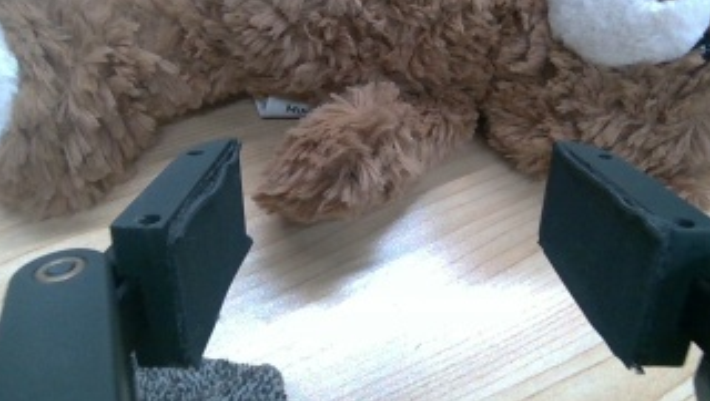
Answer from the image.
What's the length of the vector from point (74, 240) to point (646, 105)? Give it in centimeters. Reply in plain English. The straight-line distance between point (74, 240) and point (646, 105) is 21.8 centimeters.
Is point (631, 76) more remote from the camera than point (156, 289)? Yep.
I need to know which is nearer the camera, point (702, 229) or point (646, 105). Reply in plain English. In the depth comparison of point (702, 229) and point (646, 105), the closer one is point (702, 229).
Estimate how far point (89, 109) lies from point (533, 34) in the physical scene. Give it in centimeters. Reply in plain English. Point (533, 34) and point (89, 109) are 15.8 centimeters apart.
